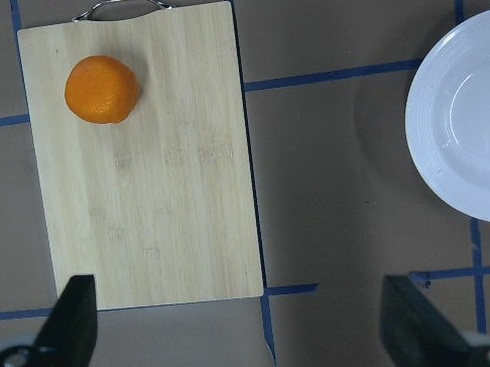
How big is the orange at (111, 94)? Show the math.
Actual span ≈ 7.1 cm
Endpoints: (70, 74), (134, 106)
Span in pixels = √((134 - 70)² + (106 - 74)²) = 72 px
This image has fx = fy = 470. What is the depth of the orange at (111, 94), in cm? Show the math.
Depth = focal length × actual span / span in pixels = 470 × 7.1 / 72 = 46.3 cm
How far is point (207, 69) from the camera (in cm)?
51.5
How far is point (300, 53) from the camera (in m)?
0.515
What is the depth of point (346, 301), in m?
0.541
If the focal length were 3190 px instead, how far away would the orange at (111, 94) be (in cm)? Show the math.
Depth = focal length × actual span / span in pixels = 3190 × 7.1 / 72 = 314.6 cm
